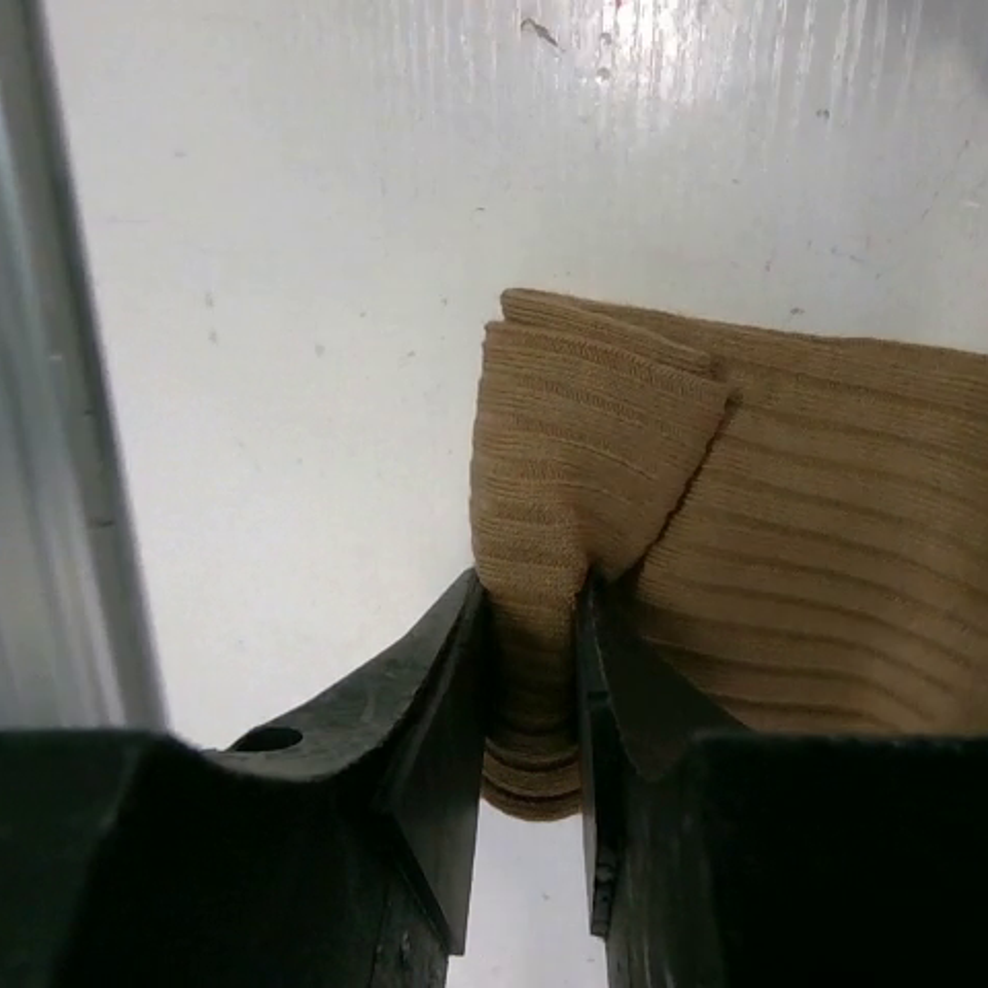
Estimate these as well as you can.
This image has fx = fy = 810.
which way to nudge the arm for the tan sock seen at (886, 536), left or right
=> Right.
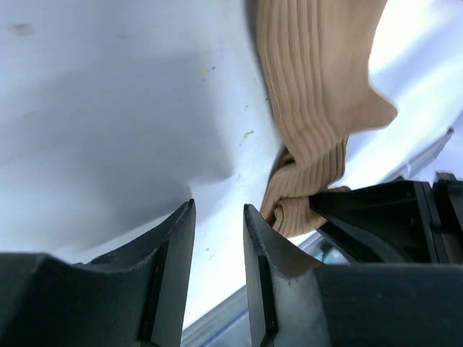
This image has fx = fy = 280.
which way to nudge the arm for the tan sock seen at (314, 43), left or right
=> Right.
